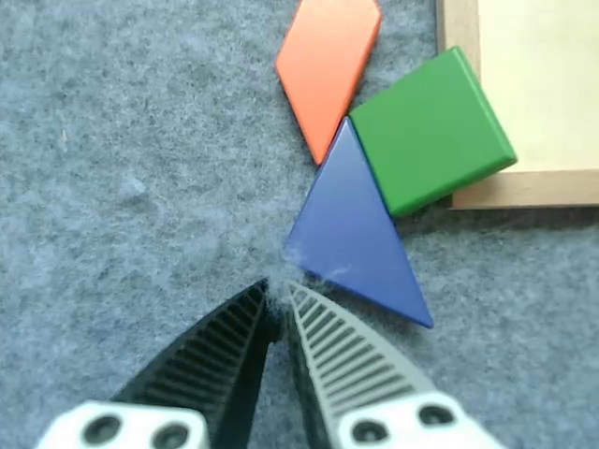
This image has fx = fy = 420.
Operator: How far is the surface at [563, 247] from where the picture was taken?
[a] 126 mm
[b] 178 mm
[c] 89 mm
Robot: [a]
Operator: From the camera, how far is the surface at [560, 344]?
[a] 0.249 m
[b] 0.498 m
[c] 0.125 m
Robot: [c]
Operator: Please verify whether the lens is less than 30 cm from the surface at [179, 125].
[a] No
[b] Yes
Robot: [b]
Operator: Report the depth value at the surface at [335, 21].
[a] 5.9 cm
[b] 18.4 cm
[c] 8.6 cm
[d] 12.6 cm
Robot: [d]
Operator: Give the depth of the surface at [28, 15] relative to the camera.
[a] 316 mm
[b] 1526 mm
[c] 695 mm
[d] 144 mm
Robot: [d]
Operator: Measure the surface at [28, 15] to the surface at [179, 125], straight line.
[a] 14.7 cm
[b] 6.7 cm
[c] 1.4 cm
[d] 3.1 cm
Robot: [b]
